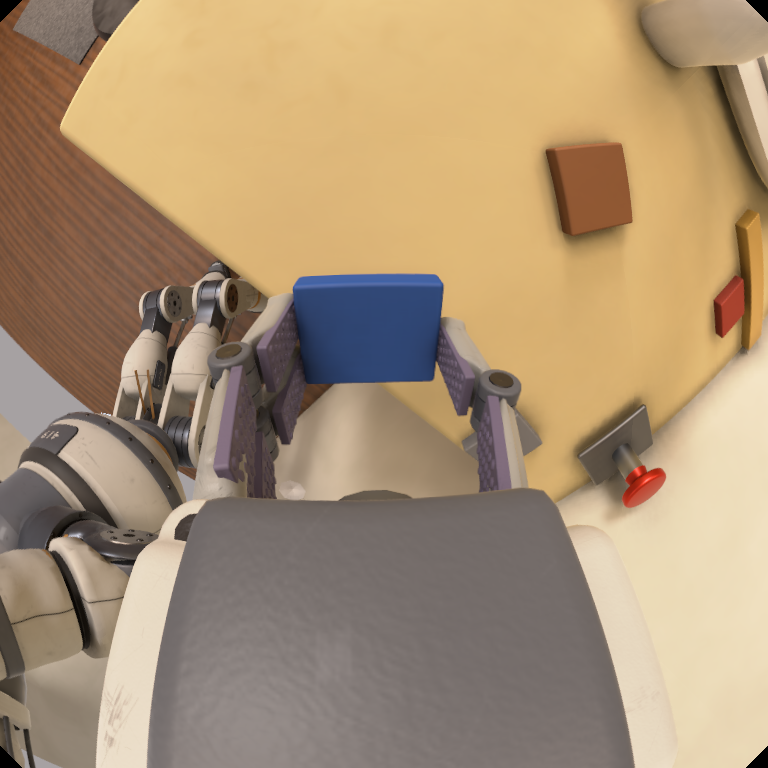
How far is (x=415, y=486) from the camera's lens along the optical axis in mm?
622

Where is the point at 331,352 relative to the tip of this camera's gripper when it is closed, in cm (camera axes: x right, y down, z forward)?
(-1.6, -0.1, 0.2)

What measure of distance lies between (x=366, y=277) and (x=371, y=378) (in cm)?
4.5

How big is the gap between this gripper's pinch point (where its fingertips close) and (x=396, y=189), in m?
0.108

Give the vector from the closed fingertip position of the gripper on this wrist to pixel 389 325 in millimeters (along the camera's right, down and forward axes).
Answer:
(8, -11, -4)

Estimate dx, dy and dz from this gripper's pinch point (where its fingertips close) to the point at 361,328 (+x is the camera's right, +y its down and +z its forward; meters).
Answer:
(-0.003, -0.010, -0.004)

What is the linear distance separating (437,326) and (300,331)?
5.7 centimetres

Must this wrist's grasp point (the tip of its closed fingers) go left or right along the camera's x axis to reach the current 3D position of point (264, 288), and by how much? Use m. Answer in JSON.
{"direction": "left", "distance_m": 0.074}

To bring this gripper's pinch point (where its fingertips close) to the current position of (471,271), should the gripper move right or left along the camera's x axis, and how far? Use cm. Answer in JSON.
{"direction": "right", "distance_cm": 6.4}

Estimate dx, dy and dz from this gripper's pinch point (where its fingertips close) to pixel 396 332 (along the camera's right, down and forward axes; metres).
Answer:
(0.011, -0.009, -0.002)

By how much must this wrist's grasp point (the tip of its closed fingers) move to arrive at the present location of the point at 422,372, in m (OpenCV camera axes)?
(0.024, 0.007, 0.010)

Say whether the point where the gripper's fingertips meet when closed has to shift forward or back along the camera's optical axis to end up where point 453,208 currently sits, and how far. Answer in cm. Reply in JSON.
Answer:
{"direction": "forward", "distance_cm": 3.9}

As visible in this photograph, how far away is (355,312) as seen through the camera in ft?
0.406

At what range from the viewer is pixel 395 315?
12.5 cm

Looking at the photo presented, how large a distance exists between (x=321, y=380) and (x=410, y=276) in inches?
2.37

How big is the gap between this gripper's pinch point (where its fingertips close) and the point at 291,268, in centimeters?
9.9

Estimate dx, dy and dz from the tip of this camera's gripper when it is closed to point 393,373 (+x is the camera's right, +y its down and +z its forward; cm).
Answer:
(1.0, 0.8, 1.0)

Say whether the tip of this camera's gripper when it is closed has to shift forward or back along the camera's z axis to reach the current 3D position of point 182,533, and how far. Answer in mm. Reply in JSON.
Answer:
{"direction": "back", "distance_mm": 91}

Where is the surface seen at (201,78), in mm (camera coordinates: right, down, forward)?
(-110, -185, 104)

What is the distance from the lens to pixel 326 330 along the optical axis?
0.128 meters
